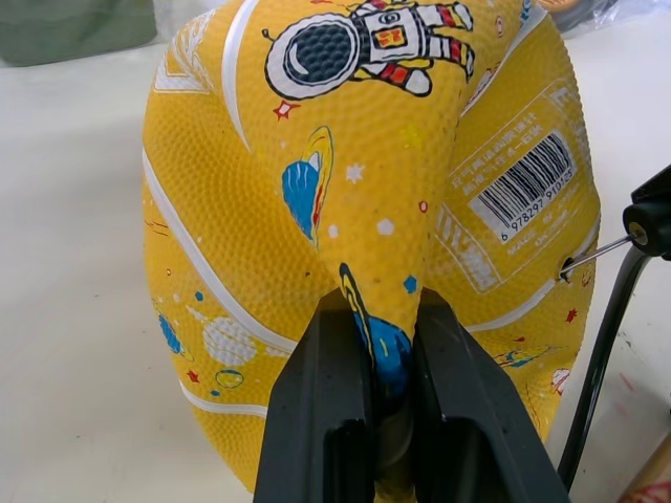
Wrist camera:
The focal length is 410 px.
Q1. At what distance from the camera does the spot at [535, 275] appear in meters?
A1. 0.117

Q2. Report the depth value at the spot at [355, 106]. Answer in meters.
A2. 0.071

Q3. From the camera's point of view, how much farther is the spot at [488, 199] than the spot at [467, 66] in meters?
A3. 0.035

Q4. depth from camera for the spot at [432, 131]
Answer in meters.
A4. 0.068

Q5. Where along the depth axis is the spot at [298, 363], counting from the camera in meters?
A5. 0.064

